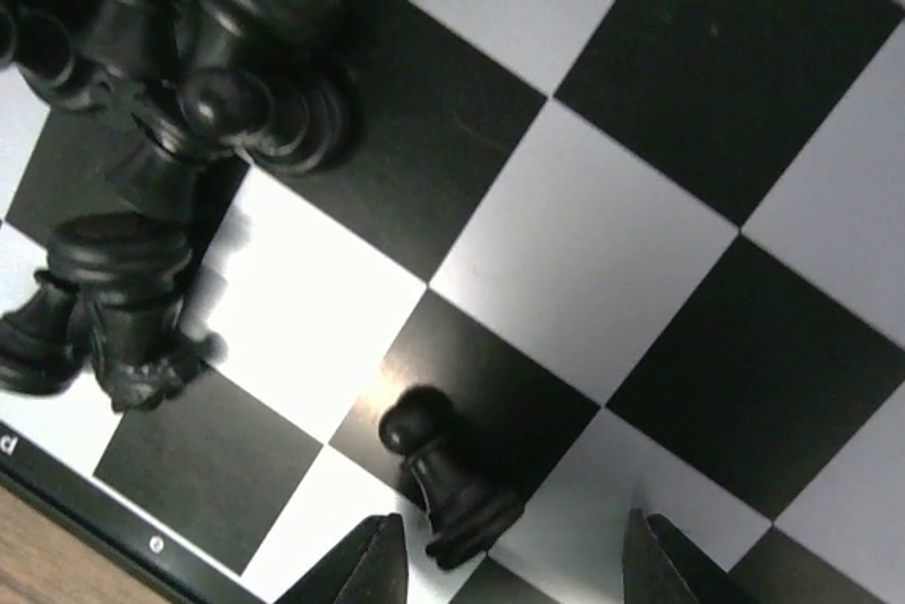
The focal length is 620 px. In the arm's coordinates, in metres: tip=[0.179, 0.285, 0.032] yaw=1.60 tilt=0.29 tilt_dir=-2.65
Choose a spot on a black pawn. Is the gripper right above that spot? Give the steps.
Black pawn: at (40, 363)
Going straight down, the gripper lands at: (517, 537)
Error right in the picture ≈ -0.070 m
Error up in the picture ≈ 0.029 m
Picture right, in the arm's axes = (cos(yaw), sin(yaw)) = (cos(1.60), sin(1.60)) = (-0.029, 1.000)
Picture up, in the arm's axes = (-sin(yaw), cos(yaw)) = (-1.000, -0.029)
Move = error right × picture right + error up × picture up = -0.070 × (-0.029, 1.000) + 0.029 × (-1.000, -0.029) = (-0.027, -0.071) m
New position = tip + move = (0.179, 0.285) + (-0.027, -0.071) = (0.152, 0.214) m
Length of the move = √((-0.027)² + (-0.071)²) = 0.076 m
Lined up (within 0.02 m)? 0.076 ≥ 0.02, so no
